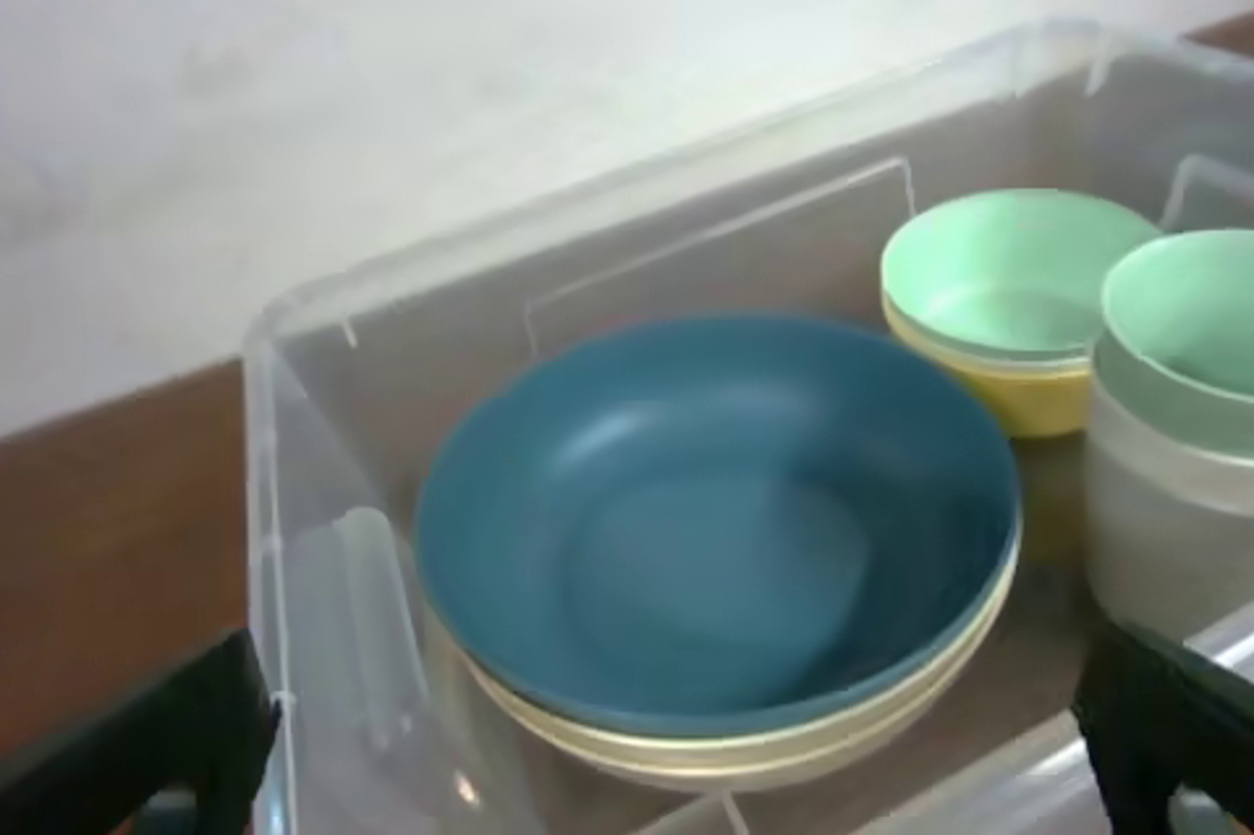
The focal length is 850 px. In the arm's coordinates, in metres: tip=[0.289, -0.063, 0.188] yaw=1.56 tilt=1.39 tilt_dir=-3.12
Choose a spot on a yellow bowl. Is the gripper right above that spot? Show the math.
Yellow bowl: pixel (1032, 396)
Going straight down, the gripper lands: below the picture
Error right in the picture ≈ 0.113 m
Error up in the picture ≈ 0.206 m
Picture right, in the arm's axes = (cos(yaw), sin(yaw)) = (cos(1.56), sin(1.56)) = (0.011, 1.000)
Picture up, in the arm's axes = (-sin(yaw), cos(yaw)) = (-1.000, 0.011)
Move = error right × picture right + error up × picture up = 0.113 × (0.011, 1.000) + 0.206 × (-1.000, 0.011) = (-0.205, 0.115) m
New position = tip + move = (0.289, -0.063) + (-0.205, 0.115) = (0.084, 0.052) m
Length of the move = √((-0.205)² + 0.115²) = 0.235 m
Lined up (within 0.02 m)? 0.235 ≥ 0.02, so no
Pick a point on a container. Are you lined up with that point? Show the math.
Container: pixel (1213, 140)
Going straight down, the gripper lands: below the picture
Error right in the picture ≈ 0.208 m
Error up in the picture ≈ 0.282 m
Picture right, in the arm's axes = (cos(yaw), sin(yaw)) = (cos(1.56), sin(1.56)) = (0.011, 1.000)
Picture up, in the arm's axes = (-sin(yaw), cos(yaw)) = (-1.000, 0.011)
Move = error right × picture right + error up × picture up = 0.208 × (0.011, 1.000) + 0.282 × (-1.000, 0.011) = (-0.280, 0.211) m
New position = tip + move = (0.289, -0.063) + (-0.280, 0.211) = (0.009, 0.148) m
Length of the move = √((-0.280)² + 0.211²) = 0.351 m
Lined up (within 0.02 m)? 0.351 ≥ 0.02, so no
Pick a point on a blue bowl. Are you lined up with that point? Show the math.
Blue bowl: pixel (718, 519)
Going straight down, the gripper lands: below the picture
Error right in the picture ≈ -0.018 m
Error up in the picture ≈ 0.182 m
Picture right, in the arm's axes = (cos(yaw), sin(yaw)) = (cos(1.56), sin(1.56)) = (0.011, 1.000)
Picture up, in the arm's axes = (-sin(yaw), cos(yaw)) = (-1.000, 0.011)
Move = error right × picture right + error up × picture up = -0.018 × (0.011, 1.000) + 0.182 × (-1.000, 0.011) = (-0.182, -0.016) m
New position = tip + move = (0.289, -0.063) + (-0.182, -0.016) = (0.107, -0.079) m
Length of the move = √((-0.182)² + (-0.016)²) = 0.183 m
Lined up (within 0.02 m)? 0.183 ≥ 0.02, so no
